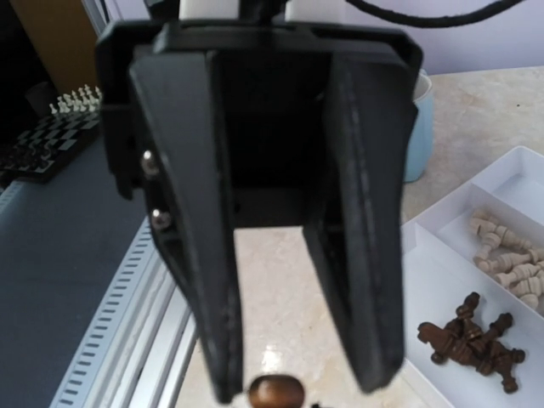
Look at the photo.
Input: How far from the camera would you say the spot at pixel (52, 366) is?
[A] 408 mm
[B] 246 mm
Output: [A] 408 mm
Input: Estimate how far from the lens the spot at pixel (513, 78) is.
[A] 595 mm
[B] 1134 mm
Output: [A] 595 mm
Input: Could you check if the spot at pixel (303, 265) is closer to the camera than 990 mm?
[A] No
[B] Yes
Output: [B] Yes
Input: Can you tell how far the spot at pixel (439, 121) is from the camera?
[A] 878 mm
[B] 559 mm
Output: [B] 559 mm
Input: What's the 3D distance the spot at pixel (392, 110) to the spot at pixel (439, 121)?
[A] 114 mm
[B] 510 mm
[C] 241 mm
Output: [B] 510 mm
Input: how far away is the spot at pixel (513, 78) from the spot at pixel (535, 355)
[A] 463 mm
[B] 744 mm
Output: [A] 463 mm
